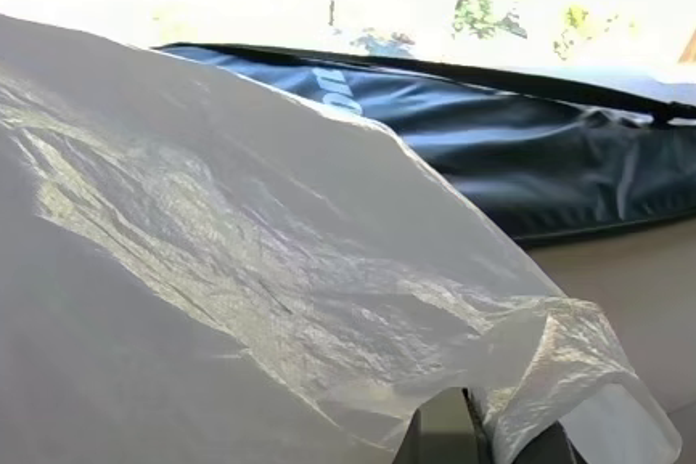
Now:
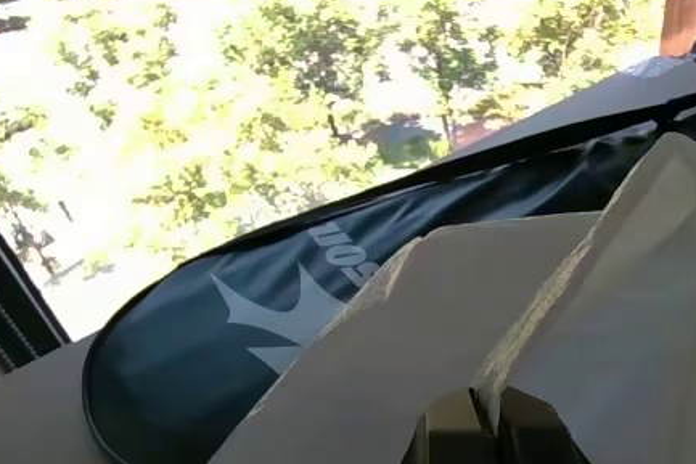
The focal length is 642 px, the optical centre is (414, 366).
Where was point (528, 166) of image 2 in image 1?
[532, 102]
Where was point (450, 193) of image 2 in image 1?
[456, 94]
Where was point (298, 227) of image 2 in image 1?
[302, 60]
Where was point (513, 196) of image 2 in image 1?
[511, 122]
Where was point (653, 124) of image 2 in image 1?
[650, 118]
